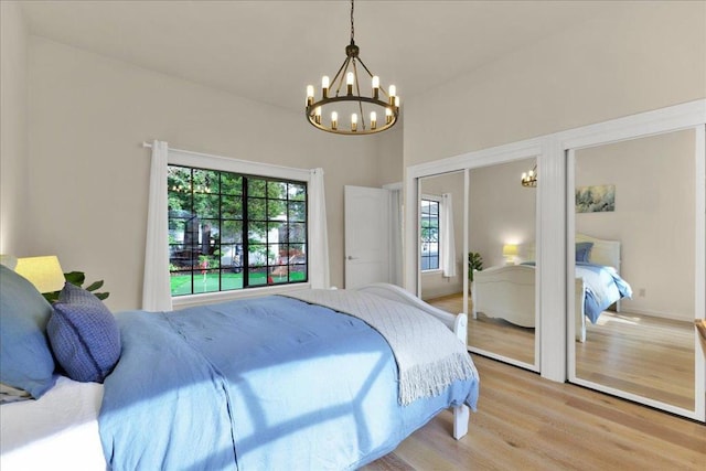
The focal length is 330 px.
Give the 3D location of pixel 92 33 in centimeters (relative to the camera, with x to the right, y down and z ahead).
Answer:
(-223, -173, 279)

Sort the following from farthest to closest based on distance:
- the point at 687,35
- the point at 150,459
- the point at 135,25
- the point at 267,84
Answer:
the point at 267,84, the point at 135,25, the point at 687,35, the point at 150,459

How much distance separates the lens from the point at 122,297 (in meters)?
3.19

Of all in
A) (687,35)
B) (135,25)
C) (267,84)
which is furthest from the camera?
(267,84)

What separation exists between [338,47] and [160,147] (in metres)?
2.04

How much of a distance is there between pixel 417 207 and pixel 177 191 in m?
2.78

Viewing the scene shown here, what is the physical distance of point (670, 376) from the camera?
89.9 inches

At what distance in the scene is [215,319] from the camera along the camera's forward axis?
1947mm

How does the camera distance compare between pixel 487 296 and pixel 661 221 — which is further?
pixel 487 296

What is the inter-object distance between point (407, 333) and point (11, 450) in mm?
1488

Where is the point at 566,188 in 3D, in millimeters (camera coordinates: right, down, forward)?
(1798, -399, 2740)

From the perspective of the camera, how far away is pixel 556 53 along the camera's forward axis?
109 inches

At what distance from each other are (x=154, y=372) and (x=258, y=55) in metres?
2.97

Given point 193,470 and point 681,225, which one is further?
point 681,225

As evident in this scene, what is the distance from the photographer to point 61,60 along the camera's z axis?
9.57ft

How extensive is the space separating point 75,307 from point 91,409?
0.40 meters

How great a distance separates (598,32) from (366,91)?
2.15 meters

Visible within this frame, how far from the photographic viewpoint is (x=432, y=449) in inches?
73.2

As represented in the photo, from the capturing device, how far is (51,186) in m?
2.88

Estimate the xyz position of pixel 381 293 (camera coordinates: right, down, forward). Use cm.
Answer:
(23, 47, 261)

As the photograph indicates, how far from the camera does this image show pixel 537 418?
2.15 metres

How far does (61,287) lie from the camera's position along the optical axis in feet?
7.02

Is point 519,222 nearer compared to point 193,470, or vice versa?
point 193,470
